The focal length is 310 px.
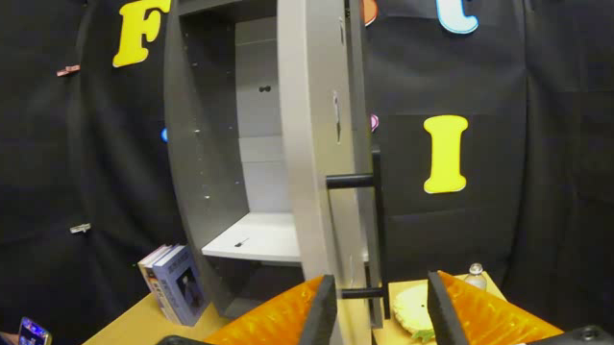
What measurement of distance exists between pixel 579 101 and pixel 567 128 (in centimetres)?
10.7

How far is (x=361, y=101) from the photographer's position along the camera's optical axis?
0.45m

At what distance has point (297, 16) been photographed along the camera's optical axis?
12.4 centimetres

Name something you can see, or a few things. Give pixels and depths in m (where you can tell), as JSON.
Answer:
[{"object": "small bottle", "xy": [476, 275], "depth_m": 0.596}, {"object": "black bar handle", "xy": [380, 217]}, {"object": "phone", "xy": [34, 340]}, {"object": "grey shoe cabinet", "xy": [202, 150], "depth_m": 0.640}, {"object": "white shelf", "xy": [257, 236], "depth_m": 0.669}]

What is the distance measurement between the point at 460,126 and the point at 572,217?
50.1cm

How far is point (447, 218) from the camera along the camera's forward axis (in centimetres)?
98.9

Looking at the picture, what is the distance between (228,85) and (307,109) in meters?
0.69

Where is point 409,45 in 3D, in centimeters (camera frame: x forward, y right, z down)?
(85.7, 30.3, -44.8)

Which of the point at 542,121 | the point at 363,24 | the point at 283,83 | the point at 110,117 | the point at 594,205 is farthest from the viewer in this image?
the point at 110,117

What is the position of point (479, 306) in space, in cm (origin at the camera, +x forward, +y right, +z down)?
(9.6, 6.0, 6.0)

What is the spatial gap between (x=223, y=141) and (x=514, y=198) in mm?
970

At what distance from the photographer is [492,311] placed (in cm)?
8.9

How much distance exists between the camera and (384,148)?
0.94 metres

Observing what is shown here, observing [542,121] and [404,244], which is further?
[404,244]

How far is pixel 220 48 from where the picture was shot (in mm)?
689

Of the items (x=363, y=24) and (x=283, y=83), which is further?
(x=363, y=24)

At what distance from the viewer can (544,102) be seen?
76.2 cm

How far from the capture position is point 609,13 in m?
0.40
